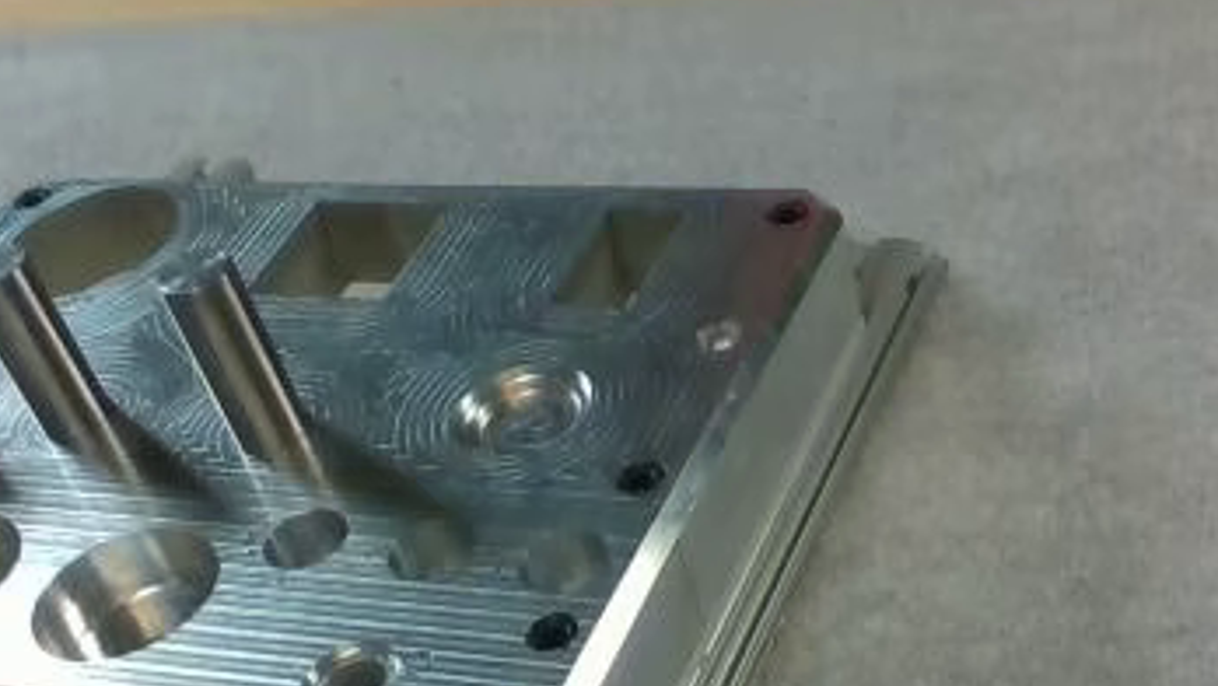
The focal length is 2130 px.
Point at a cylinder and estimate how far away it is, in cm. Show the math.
Pixel: (208, 299)
Opposite edges: (189, 263), (291, 467)
Apparent size = sqrt((291 - 189)^2 + (467 - 263)^2) = 228 px
True size ≈ 4.9 cm
Depth = focal length * true size / apparent size = 2130 * 4.9 / 228 = 45.8 cm
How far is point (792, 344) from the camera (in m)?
0.48
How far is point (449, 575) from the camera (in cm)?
43.0
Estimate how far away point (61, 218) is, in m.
0.58
